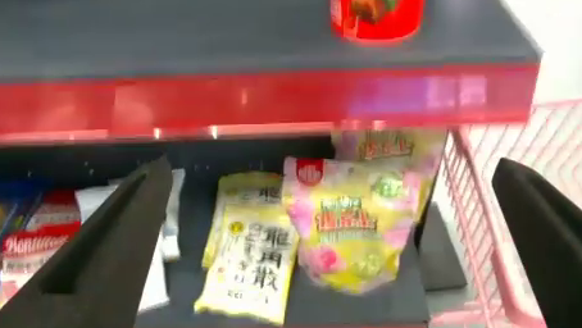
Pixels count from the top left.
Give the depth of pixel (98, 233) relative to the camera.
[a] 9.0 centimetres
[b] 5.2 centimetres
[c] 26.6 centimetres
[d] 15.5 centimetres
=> a
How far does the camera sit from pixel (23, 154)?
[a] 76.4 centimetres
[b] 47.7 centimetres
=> a
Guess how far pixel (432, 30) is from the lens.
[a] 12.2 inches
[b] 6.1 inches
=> a
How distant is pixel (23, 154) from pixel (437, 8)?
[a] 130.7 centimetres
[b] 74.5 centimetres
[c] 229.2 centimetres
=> b
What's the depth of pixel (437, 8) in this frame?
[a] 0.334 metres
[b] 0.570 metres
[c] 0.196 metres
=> a
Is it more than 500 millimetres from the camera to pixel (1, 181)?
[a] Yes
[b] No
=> a
